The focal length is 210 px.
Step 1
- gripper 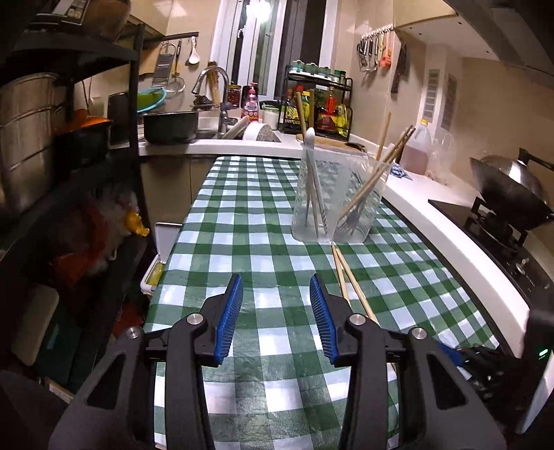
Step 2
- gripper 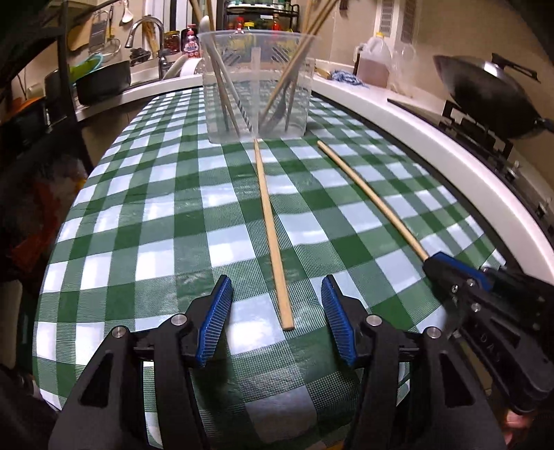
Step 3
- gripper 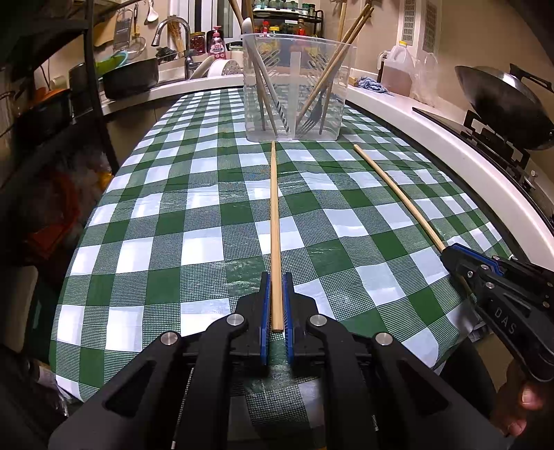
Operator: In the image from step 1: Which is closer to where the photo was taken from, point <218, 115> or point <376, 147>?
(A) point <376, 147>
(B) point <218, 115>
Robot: A
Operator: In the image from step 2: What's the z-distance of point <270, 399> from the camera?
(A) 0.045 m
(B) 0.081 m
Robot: B
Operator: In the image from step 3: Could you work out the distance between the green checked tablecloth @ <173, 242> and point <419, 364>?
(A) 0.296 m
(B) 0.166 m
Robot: B
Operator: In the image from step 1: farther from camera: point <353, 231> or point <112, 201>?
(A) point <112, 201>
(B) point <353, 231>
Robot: A
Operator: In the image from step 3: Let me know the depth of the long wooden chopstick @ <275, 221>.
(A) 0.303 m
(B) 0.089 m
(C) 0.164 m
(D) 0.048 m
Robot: C
